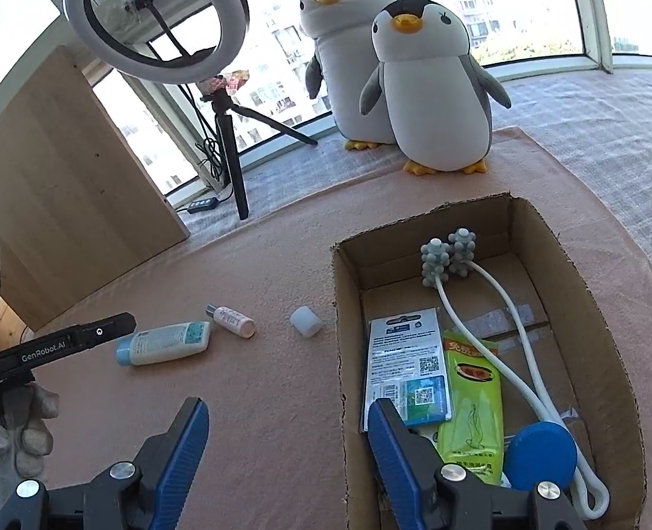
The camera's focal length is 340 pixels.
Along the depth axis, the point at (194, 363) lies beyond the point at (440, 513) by 28.3 cm.
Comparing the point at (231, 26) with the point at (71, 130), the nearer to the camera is the point at (231, 26).
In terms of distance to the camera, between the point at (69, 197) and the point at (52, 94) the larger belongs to the point at (69, 197).
